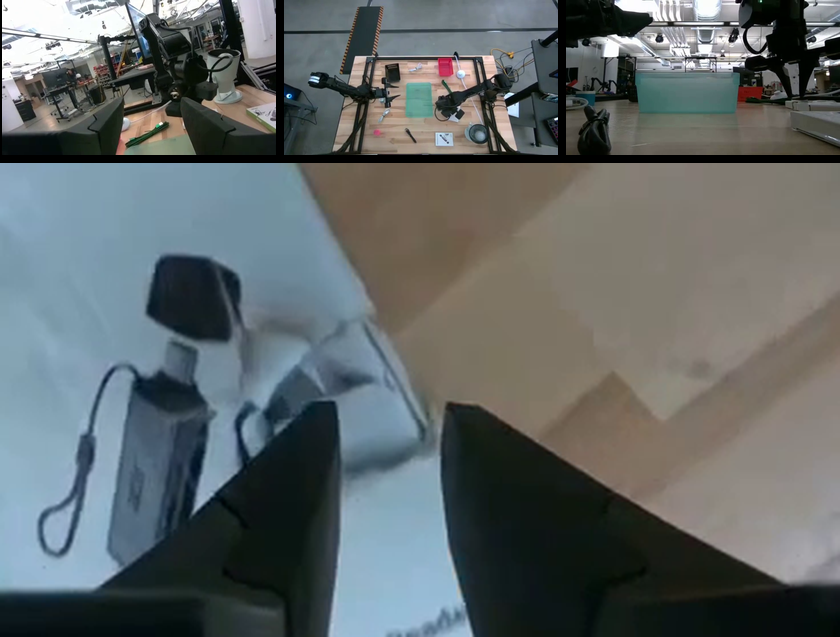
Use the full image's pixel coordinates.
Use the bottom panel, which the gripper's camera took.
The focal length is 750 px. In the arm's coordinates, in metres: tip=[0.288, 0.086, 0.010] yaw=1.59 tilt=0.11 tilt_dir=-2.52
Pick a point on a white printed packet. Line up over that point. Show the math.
White printed packet: at (101, 402)
Going straight down, the gripper lands at: (402, 396)
Offset right in the picture ≈ -0.049 m
Offset up in the picture ≈ 0.001 m
Picture right, in the arm's axes = (cos(yaw), sin(yaw)) = (cos(1.59), sin(1.59)) = (-0.019, 1.000)
Picture up, in the arm's axes = (-sin(yaw), cos(yaw)) = (-1.000, -0.019)
Move = offset right × picture right + offset up × picture up = -0.049 × (-0.019, 1.000) + 0.001 × (-1.000, -0.019) = (0.000, -0.049) m
Goal = tip + move = (0.288, 0.086) + (0.000, -0.049) = (0.288, 0.037) m
Distance to move = √(0.000² + (-0.049)²) = 0.049 m
Lined up before moving (within 0.02 m)? 0.049 ≥ 0.02, so no
